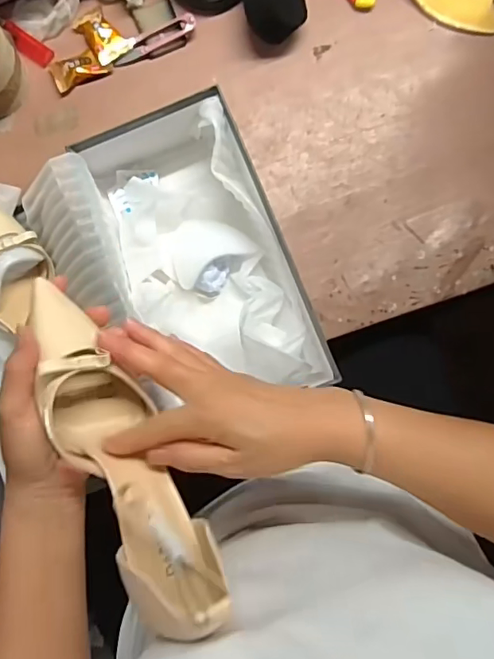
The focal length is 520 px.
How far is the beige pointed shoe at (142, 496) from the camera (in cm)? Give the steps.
Opposite edges: (33, 283), (212, 635)
Real span across the line of sight ≈ 25.9 cm
Apparent span = √((212 − 33)² + (635 − 283)²) = 395 px
Depth = focal length × real span ÷ apparent span = 520 × 25.9 ÷ 395 = 34.1 cm
